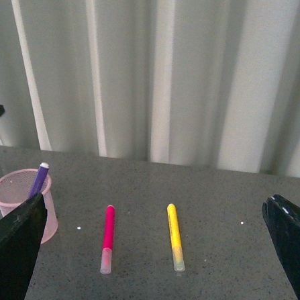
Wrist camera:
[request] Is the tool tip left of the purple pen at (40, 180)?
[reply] no
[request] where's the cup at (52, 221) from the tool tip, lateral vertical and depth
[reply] left by 138 mm, down by 269 mm, forward by 245 mm
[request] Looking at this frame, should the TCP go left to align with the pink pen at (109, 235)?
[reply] yes
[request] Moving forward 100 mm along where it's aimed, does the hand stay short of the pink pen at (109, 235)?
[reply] yes
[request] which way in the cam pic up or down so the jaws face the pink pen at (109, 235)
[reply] down
